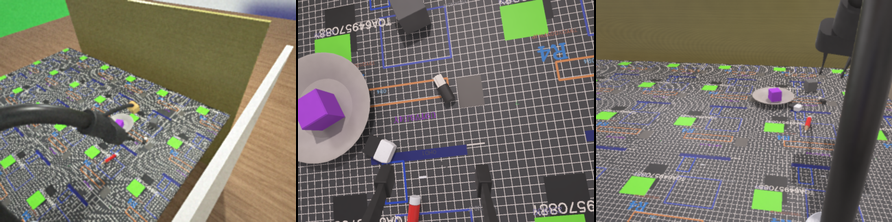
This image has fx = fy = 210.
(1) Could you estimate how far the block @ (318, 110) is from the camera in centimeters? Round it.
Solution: 24
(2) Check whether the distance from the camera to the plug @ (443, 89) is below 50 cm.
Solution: Yes.
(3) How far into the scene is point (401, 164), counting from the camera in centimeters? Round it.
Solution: 27
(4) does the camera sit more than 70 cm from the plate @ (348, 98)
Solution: No.
